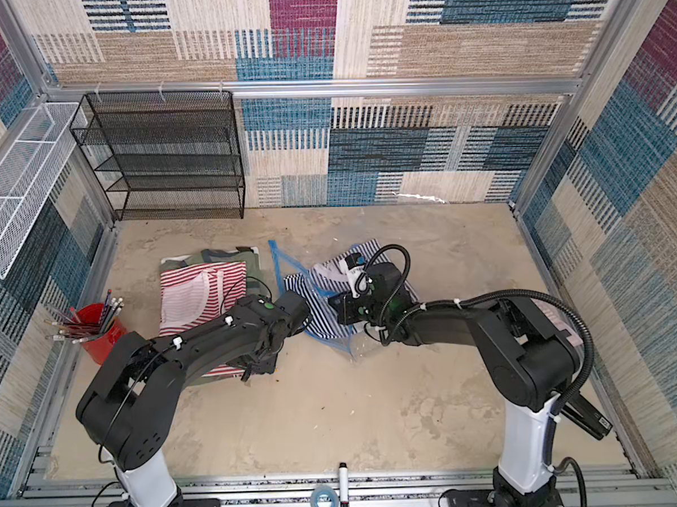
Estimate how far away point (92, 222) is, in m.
1.191
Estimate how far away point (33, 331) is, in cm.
91.0
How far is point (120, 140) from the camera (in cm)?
108.9
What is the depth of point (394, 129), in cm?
108.2
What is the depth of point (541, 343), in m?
0.554
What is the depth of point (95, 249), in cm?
120.7
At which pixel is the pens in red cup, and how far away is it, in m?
(74, 330), 0.871 m
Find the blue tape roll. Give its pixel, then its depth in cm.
(323, 490), 77.5 cm
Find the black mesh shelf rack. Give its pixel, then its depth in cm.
(161, 151), 111.2 cm
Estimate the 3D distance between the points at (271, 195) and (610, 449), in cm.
96.2
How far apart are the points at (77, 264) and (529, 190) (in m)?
1.247
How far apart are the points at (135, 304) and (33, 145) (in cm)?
40.9
